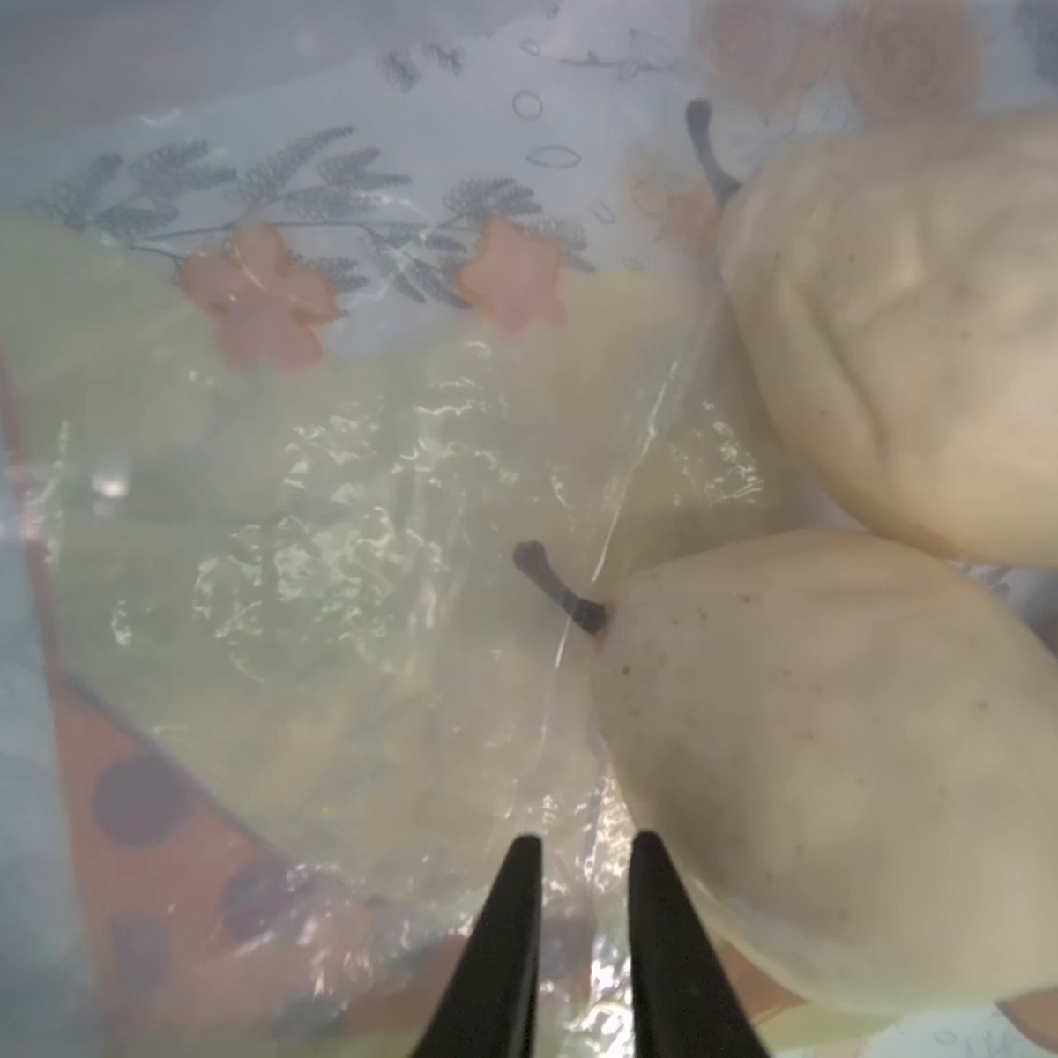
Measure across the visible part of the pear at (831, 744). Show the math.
True span: about 7.2 cm
Endpoints: (651, 827), (1044, 647)
Apparent span = sqrt((1044 - 651)^2 + (827 - 647)^2) = 432 px
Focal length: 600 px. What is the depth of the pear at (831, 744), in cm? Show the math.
Depth = focal length * true span / apparent span = 600 * 7.2 / 432 = 10.0 cm
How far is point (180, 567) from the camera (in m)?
0.121
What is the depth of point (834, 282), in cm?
10.9
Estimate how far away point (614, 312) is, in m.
0.136
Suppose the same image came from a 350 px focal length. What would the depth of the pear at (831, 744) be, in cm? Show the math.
Depth = focal length * true span / apparent span = 350 * 7.2 / 432 = 5.8 cm
